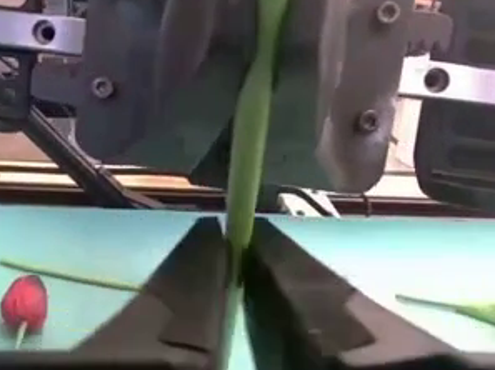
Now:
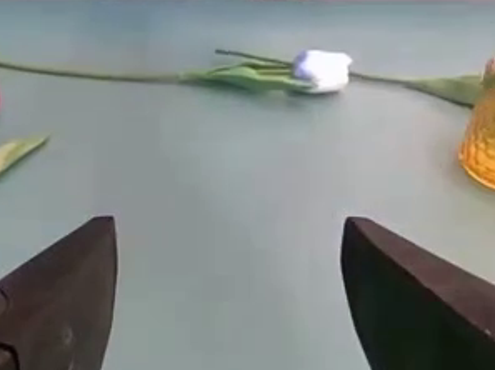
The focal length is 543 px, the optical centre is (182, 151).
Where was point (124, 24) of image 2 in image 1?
[169, 237]
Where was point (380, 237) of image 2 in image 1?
on the gripper
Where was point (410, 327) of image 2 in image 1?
on the gripper
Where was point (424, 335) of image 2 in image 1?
on the gripper
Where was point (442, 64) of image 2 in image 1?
[486, 287]
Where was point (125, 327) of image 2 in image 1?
out of view
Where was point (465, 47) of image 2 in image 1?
out of view
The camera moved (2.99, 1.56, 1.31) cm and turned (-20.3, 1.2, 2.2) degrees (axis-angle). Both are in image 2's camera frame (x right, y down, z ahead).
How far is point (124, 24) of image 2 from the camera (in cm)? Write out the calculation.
In image 1: (169, 237)
Lens distortion: small
Corrected for the turn = (169, 237) rotated by (20.3, -1.2, -2.2) degrees = (157, 43)
Disparity in x = 157 − 124 = 33 px
Pixels from centre = 157 − 182 = -25 px
Depth = (focal length × move right − pixels from centre × move ahead) ÷ disparity = (543 × 2.99 − (-25) × 1.31) ÷ 33 = (1623.57 − (-32.75)) ÷ 33 = 1656.32 ÷ 33 = 50.2 cm
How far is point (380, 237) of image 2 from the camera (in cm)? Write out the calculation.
In image 1: it moves with the camera, so can't triangulate
Estimated depth ≈ 9.5 cm
